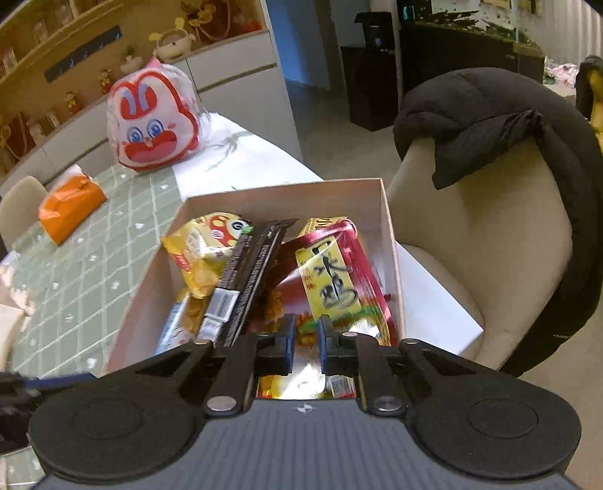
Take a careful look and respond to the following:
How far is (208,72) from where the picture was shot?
1076mm

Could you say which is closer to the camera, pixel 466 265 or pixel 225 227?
pixel 225 227

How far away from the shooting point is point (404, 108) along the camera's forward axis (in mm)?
489

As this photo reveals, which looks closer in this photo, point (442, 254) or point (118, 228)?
point (118, 228)

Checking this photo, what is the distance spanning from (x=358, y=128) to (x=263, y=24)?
1.311 metres

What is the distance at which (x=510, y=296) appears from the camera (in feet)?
1.327

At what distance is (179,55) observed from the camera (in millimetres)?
1045

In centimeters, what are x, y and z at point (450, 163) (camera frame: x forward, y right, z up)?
(42.7, 25.5, 15.9)

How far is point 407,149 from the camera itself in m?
0.570

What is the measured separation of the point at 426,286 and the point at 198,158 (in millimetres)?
451

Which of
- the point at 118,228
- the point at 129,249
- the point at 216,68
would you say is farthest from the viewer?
the point at 216,68

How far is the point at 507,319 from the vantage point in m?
0.406

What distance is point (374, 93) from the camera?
189.4 cm

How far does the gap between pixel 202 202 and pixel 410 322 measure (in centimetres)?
21.7

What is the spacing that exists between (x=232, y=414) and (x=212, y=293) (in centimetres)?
15.0

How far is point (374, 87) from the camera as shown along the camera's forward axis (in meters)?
1.855

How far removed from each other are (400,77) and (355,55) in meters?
0.389

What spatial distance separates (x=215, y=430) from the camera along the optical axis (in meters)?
0.047

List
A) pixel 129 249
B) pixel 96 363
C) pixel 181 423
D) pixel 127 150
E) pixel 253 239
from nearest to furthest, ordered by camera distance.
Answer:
1. pixel 181 423
2. pixel 253 239
3. pixel 96 363
4. pixel 129 249
5. pixel 127 150

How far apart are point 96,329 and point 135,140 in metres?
0.380

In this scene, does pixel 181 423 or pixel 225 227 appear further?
pixel 225 227

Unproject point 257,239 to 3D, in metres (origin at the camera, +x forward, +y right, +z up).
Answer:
(0.202, -0.034, 0.011)

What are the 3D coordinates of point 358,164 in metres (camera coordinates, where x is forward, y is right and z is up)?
(1.786, 0.358, 0.595)
